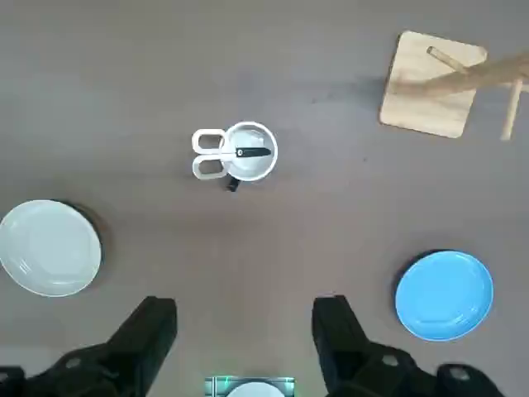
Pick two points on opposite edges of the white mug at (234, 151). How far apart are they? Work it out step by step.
True span ≈ 8.6 cm
Edges: (234, 125), (234, 178)
Apparent span = 178 - 125 = 53 px
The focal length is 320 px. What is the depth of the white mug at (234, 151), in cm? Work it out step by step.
Distance = focal length × true span / apparent span = 320 × 8.6 / 53 = 51.9 cm
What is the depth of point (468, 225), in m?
0.64
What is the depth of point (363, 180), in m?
0.62
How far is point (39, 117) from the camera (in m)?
0.59
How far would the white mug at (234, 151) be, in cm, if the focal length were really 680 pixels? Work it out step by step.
Distance = focal length × true span / apparent span = 680 × 8.6 / 53 = 110.3 cm
